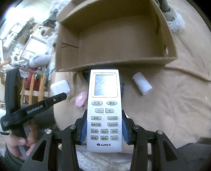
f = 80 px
### Find the true width of the white Gree air-conditioner remote at column 104, row 112. Roughly is fine. Spell it out.
Four centimetres.

### At what distance from the camera does the beige blanket at column 171, row 105 appear? Roughly is fine. Spell it out.
Thirteen centimetres.

### Estimate the distance between the camera and the small white charger-like block at column 60, row 87. Roughly is fine. Spell it out.
Sixteen centimetres.

